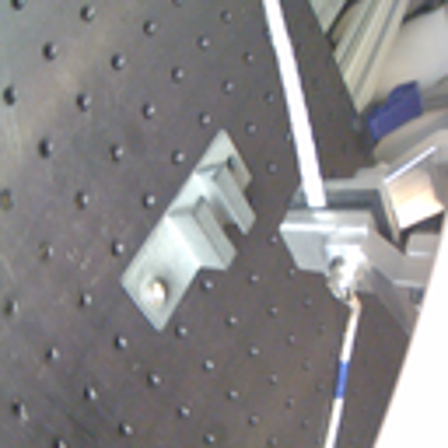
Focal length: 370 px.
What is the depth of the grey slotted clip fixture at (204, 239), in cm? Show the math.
True size ≈ 3.8 cm
Endpoints: (167, 214), (234, 259)
Size in the image = sqrt((234 - 167)^2 + (259 - 214)^2) = 81 px
Distance = focal length * true size / size in the image = 370 * 3.8 / 81 = 17.4 cm
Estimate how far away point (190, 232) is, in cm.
18.3
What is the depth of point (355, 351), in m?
0.30
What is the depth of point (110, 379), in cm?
17.2
